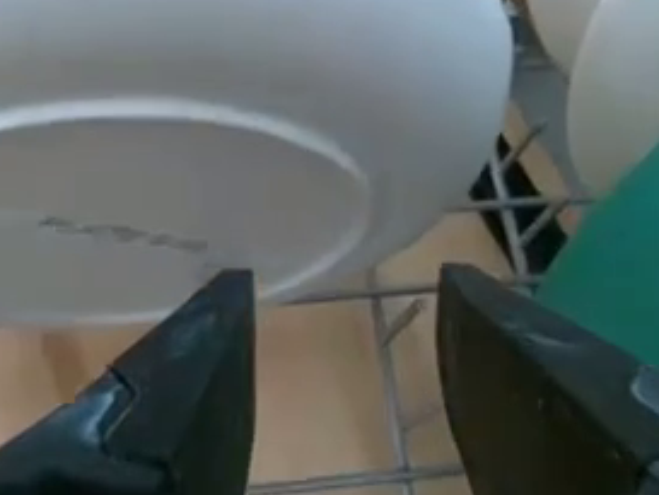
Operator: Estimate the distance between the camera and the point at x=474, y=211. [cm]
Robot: 35.0 centimeters
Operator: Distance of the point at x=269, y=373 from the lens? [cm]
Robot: 31.8 centimeters
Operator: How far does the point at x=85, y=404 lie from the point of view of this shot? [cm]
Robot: 6.8 centimeters
